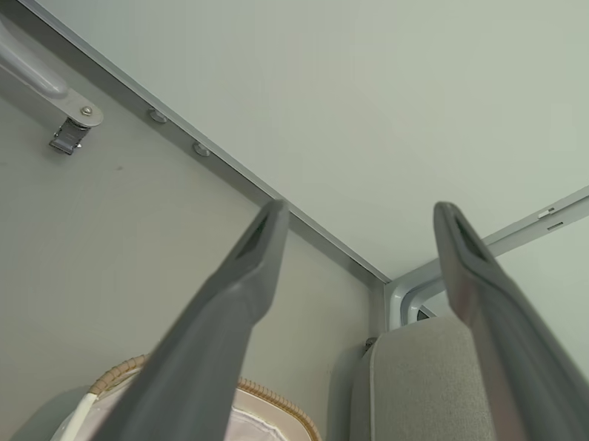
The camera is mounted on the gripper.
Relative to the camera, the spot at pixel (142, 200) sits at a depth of 68.8 cm.
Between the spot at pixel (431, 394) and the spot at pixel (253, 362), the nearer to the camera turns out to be the spot at pixel (431, 394).
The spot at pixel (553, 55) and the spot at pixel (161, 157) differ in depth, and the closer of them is the spot at pixel (553, 55).
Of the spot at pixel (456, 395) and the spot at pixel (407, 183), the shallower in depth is the spot at pixel (456, 395).
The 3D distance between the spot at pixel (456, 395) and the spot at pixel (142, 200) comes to 62.6 cm.
